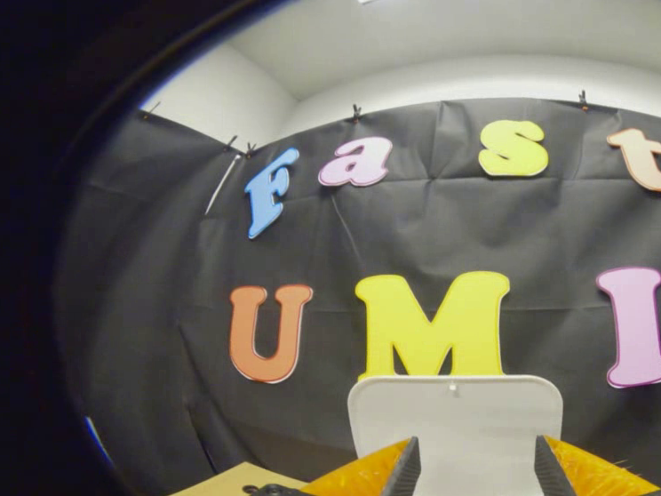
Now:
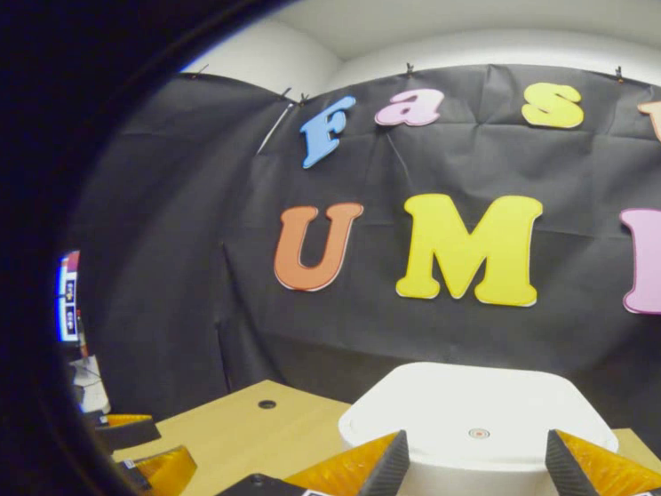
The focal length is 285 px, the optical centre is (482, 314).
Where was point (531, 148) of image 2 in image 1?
[492, 205]
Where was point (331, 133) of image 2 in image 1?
[275, 196]
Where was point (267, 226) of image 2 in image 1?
[218, 307]
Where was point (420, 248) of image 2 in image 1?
[378, 341]
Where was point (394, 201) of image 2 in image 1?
[345, 283]
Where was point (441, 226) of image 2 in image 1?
[397, 314]
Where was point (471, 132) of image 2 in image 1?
[423, 191]
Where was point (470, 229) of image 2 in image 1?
[430, 316]
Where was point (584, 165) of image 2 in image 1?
[551, 221]
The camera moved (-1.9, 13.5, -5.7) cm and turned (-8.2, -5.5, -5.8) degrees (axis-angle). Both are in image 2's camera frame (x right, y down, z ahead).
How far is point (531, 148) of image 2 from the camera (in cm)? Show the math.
Same point in image 1: (492, 205)
Lens distortion: too large to triangulate
Depth ≈ 63.5 cm
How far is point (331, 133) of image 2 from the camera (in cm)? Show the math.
Same point in image 1: (275, 196)
Lens distortion: too large to triangulate
Depth ≈ 69.0 cm
